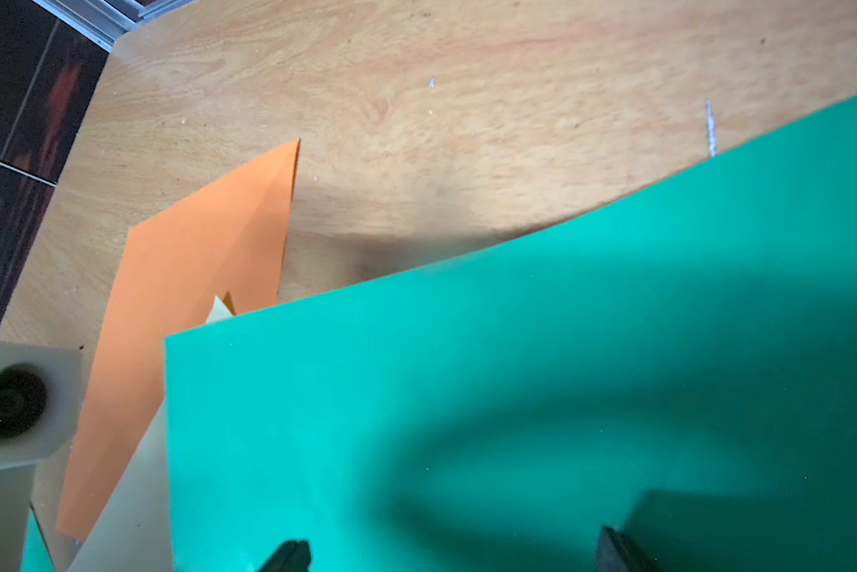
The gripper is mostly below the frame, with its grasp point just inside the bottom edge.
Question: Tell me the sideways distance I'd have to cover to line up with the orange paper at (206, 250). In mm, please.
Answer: Left 135 millimetres.

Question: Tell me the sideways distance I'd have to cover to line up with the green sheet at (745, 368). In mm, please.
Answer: Right 61 millimetres.

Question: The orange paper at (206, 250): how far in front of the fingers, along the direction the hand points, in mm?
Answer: About 168 millimetres.

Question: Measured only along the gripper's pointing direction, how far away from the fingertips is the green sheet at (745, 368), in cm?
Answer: About 1.2 centimetres.

